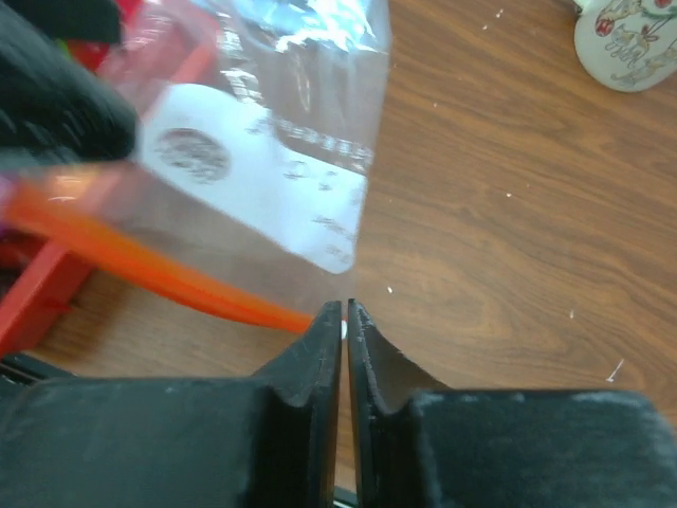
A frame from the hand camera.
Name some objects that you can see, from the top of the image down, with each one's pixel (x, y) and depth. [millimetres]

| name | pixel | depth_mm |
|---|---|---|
| white ceramic mug | [626, 46] | 352 |
| red plastic crate | [44, 290] | 272 |

